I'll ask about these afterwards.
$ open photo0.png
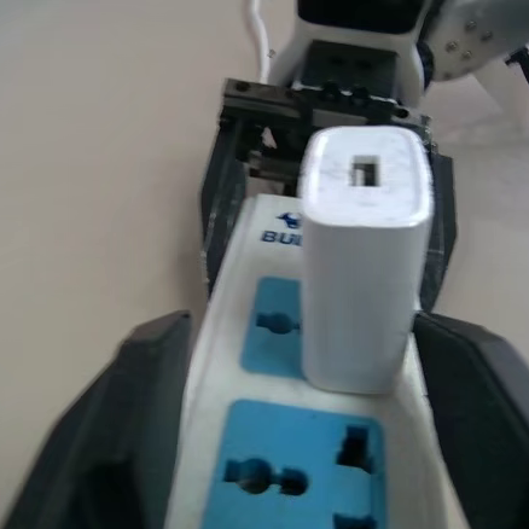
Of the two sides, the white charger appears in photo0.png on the right.
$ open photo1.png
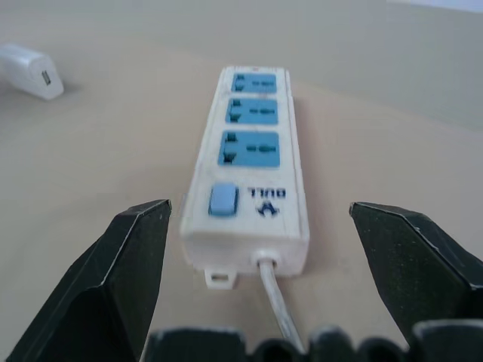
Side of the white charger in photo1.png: left.
